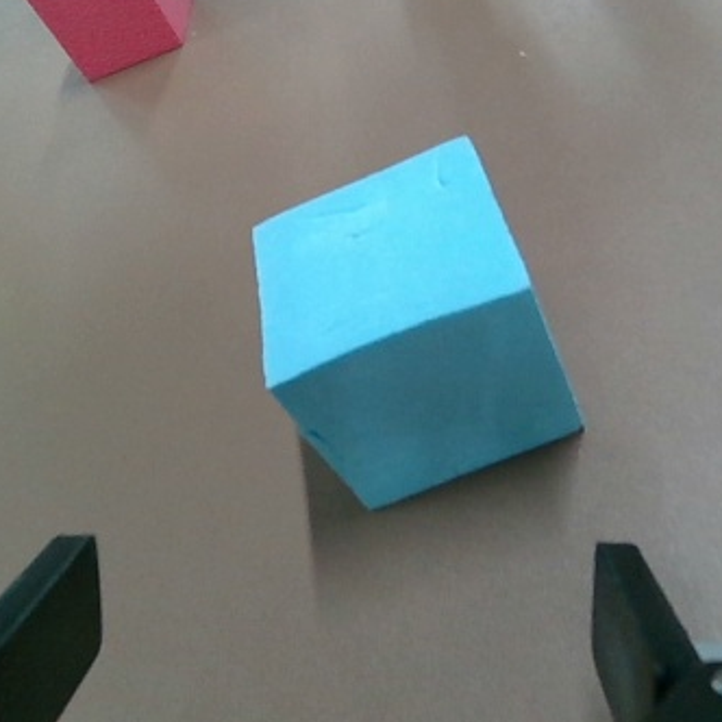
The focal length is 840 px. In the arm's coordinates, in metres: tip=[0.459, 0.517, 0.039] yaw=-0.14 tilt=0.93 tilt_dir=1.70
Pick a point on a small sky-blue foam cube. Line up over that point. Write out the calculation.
Small sky-blue foam cube: pixel (412, 359)
Where the gripper would land: (435, 643)
Offset right in the picture ~ 0.013 m, ignoring height (the point only appears left of the landing spot because of the viewpoint)
Offset up in the picture ~ 0.044 m
Picture right, in the arm's axes = (cos(yaw), sin(yaw)) = (cos(-0.14), sin(-0.14)) = (0.990, -0.140)
Picture up, in the arm's axes = (-sin(yaw), cos(yaw)) = (0.140, 0.990)
Move = offset right * picture right + offset up * picture up = 0.013 * (0.990, -0.140) + 0.044 * (0.140, 0.990) = (0.019, 0.042) m
Goal = tip + move = (0.459, 0.517) + (0.019, 0.042) = (0.478, 0.559) m
Distance to move = sqrt(0.019**2 + 0.042**2) = 0.046 m
Lined up already (within 0.02 m)? 0.046 >= 0.02, so no
